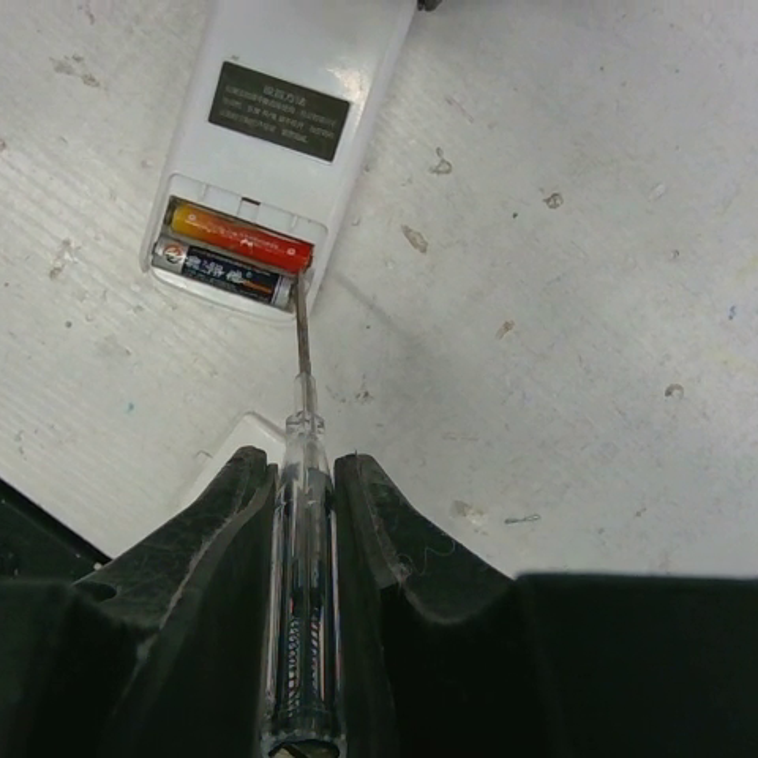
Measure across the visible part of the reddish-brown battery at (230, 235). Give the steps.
Actual size ≈ 4.2 cm
Opposite edges: (173, 216), (309, 262)
Apparent size = sqrt((309 - 173)^2 + (262 - 216)^2) = 144 px
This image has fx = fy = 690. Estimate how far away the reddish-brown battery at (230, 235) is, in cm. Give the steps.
Depth = focal length * actual size / apparent size = 690 * 4.2 / 144 = 20.1 cm
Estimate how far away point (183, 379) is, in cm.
23.2
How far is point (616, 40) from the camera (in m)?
0.202
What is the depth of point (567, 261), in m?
0.220
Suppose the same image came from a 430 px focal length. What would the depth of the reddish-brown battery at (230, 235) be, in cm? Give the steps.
Depth = focal length * actual size / apparent size = 430 * 4.2 / 144 = 12.5 cm
